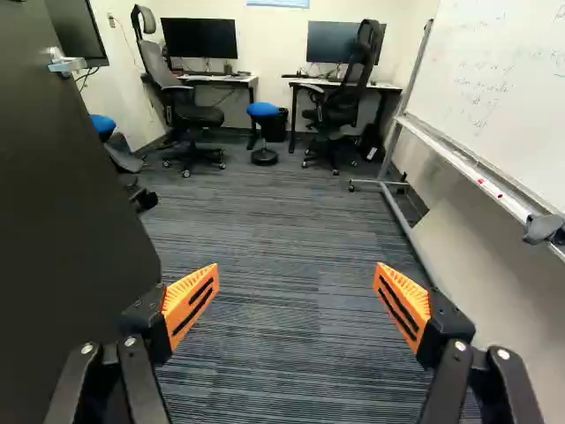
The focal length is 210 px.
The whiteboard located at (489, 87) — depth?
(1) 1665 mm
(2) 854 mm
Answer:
2
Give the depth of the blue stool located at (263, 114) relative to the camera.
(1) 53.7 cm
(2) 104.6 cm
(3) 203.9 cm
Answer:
3
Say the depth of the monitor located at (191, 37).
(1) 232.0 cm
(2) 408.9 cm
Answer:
1
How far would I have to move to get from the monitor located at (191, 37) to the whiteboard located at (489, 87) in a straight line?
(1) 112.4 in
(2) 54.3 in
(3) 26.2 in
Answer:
1
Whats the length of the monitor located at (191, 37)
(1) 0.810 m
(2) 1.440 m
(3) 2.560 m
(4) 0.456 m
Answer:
1
